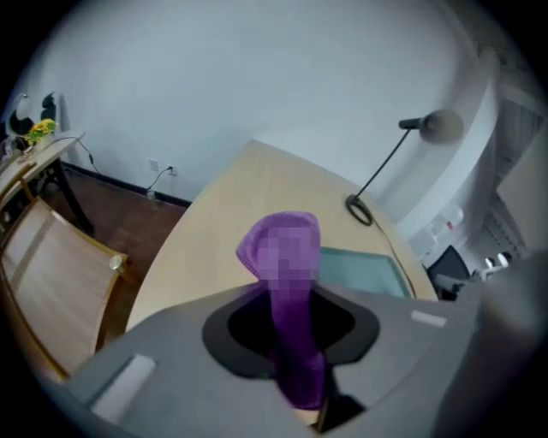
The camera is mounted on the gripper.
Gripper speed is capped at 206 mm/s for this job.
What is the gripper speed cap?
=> The gripper speed cap is 206 mm/s.
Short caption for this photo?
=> Gripper holding purple cloth over table
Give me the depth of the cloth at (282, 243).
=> 10.1 cm
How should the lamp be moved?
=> Lift it by its base and keep its cord from snagging.
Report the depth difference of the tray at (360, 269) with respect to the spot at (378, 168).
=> -51.6 cm
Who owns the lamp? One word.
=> Unknown
